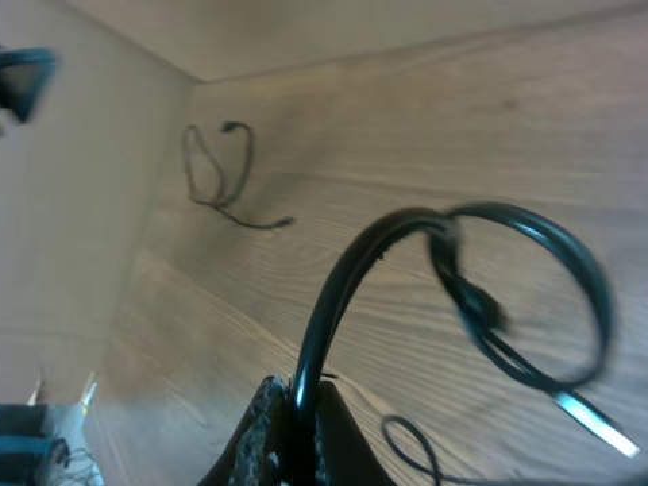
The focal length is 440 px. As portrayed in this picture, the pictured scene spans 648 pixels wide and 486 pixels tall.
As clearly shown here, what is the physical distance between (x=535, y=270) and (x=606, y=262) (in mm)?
49

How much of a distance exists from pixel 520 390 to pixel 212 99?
2.499ft

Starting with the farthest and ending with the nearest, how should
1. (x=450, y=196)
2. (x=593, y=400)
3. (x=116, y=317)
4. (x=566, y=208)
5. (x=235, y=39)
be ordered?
(x=116, y=317) > (x=235, y=39) > (x=450, y=196) > (x=566, y=208) > (x=593, y=400)

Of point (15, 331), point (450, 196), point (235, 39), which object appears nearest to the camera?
point (450, 196)

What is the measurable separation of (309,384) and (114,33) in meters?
0.954

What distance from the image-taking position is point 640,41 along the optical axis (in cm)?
33.9

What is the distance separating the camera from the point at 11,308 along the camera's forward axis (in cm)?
82.8

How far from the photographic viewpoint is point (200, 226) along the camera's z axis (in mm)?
772

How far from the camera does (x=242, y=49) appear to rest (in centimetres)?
68.8

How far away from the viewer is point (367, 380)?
1.442ft

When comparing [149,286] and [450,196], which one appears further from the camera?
[149,286]

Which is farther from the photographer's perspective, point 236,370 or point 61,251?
point 61,251

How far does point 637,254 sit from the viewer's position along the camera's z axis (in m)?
0.307

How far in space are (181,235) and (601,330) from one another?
0.689 m

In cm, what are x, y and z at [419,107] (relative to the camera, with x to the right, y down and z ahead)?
(10.3, -14.8, 47.9)

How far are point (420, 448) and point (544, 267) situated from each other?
0.611ft

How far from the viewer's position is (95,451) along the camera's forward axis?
0.857m

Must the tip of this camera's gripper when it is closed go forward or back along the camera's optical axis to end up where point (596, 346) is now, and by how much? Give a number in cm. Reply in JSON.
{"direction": "forward", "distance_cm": 21.6}

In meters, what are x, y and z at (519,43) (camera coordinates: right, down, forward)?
(0.182, -0.187, 0.412)

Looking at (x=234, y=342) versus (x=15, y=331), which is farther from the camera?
(x=15, y=331)

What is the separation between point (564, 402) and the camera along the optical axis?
316 millimetres

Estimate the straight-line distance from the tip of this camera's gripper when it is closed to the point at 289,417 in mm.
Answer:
20

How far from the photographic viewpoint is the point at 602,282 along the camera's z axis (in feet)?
1.043

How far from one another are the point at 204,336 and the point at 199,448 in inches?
6.21

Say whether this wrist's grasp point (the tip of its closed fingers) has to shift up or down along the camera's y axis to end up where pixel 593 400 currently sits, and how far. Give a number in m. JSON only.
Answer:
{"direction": "down", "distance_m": 0.074}

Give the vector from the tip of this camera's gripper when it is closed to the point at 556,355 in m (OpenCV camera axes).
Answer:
(0.174, 0.049, 0.232)

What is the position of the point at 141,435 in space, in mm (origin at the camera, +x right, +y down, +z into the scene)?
(-314, 329, 738)
